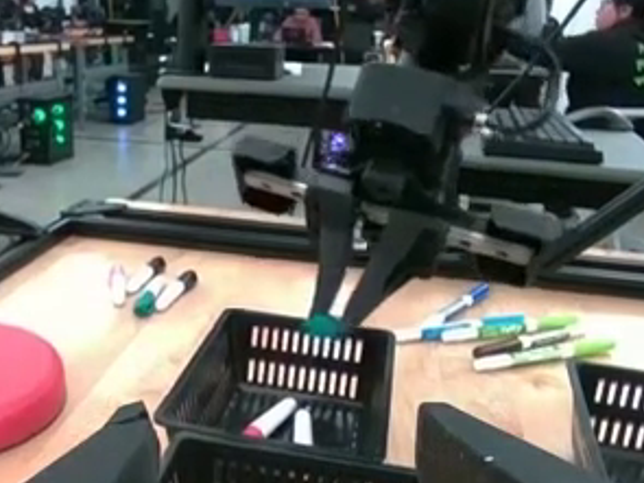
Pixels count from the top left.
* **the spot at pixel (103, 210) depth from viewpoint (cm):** 82.4
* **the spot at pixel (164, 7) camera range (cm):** 421.6
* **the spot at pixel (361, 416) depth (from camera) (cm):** 45.3
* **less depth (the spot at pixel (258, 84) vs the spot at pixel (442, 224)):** spot at pixel (442, 224)
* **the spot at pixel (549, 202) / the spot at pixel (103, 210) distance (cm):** 60.0
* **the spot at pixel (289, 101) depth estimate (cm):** 110.1
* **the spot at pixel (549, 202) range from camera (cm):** 102.6
